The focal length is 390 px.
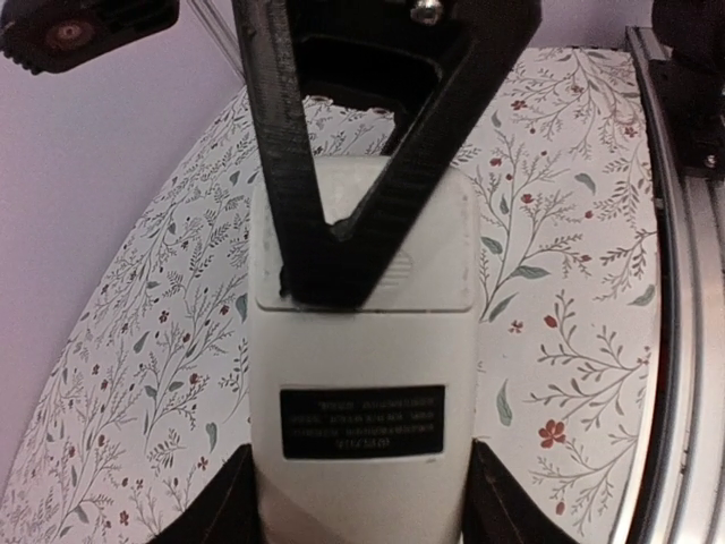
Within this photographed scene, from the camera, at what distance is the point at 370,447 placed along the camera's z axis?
79 mm

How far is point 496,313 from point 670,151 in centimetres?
24.4

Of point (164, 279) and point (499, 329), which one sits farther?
point (164, 279)

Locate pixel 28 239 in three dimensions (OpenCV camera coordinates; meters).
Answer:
(-0.500, -0.041, 0.436)

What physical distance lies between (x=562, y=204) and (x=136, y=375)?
0.474 metres

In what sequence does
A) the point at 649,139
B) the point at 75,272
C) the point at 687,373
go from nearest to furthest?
the point at 687,373 < the point at 649,139 < the point at 75,272

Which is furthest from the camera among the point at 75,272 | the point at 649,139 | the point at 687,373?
the point at 75,272

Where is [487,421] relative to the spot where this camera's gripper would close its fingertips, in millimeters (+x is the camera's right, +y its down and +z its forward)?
(84, 50, 139)

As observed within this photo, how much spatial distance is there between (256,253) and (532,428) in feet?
0.721

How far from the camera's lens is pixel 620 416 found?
0.197 meters

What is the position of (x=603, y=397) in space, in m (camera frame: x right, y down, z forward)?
(0.159, 0.085, 0.208)

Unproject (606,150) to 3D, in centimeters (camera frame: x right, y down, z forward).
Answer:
(23.7, -11.2, 30.8)

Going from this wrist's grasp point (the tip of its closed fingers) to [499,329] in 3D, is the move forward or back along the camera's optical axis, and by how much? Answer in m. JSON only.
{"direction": "forward", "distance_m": 0.171}

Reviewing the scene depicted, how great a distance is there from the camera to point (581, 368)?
0.225 meters

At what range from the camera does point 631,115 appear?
12.48 inches

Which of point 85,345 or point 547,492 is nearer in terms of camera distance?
point 547,492

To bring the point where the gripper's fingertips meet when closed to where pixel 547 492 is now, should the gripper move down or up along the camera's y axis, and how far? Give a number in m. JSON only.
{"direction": "down", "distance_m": 0.087}

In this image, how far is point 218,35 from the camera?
2.194 ft

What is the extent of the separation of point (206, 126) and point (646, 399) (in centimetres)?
79.9

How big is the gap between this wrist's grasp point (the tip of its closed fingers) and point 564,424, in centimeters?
18.3

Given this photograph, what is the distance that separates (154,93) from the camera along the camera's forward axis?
58.9cm

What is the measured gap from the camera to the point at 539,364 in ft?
0.783

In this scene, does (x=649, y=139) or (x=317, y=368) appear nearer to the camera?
(x=317, y=368)

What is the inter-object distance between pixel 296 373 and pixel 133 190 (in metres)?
0.655

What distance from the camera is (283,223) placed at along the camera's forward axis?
73mm

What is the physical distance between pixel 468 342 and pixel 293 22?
0.078 m

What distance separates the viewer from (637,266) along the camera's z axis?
0.242m
